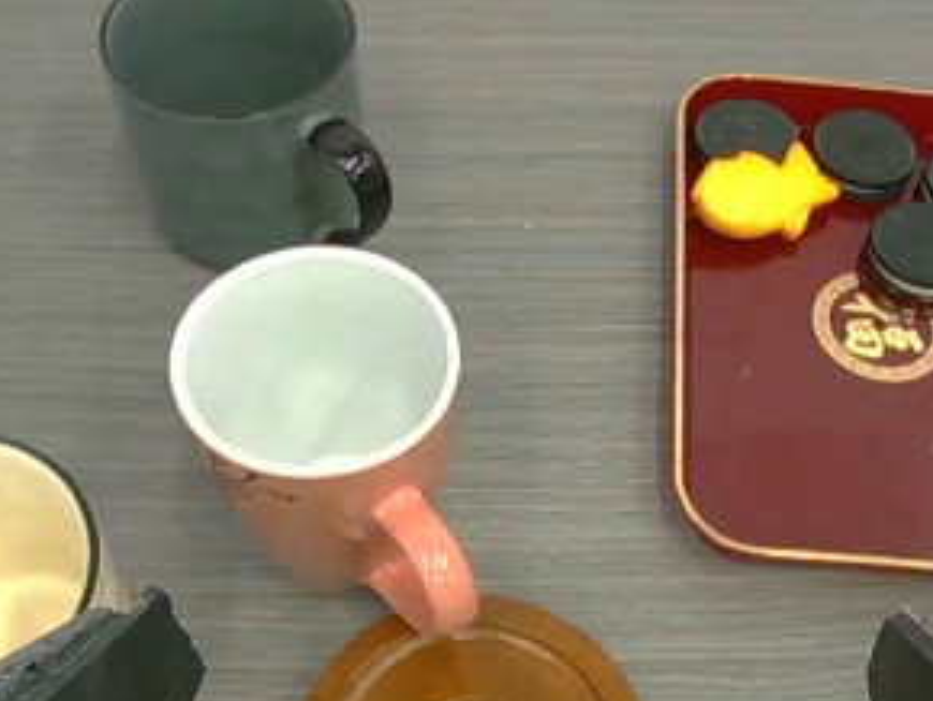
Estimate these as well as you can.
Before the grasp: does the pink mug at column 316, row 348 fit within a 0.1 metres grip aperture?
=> Yes.
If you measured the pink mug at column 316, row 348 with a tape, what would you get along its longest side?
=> Approx. 0.109 metres.
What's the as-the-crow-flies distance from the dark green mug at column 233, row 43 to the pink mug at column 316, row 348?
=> Approx. 0.161 metres.
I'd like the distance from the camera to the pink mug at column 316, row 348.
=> Approx. 0.403 metres.
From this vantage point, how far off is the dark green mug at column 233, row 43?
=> Approx. 0.488 metres.
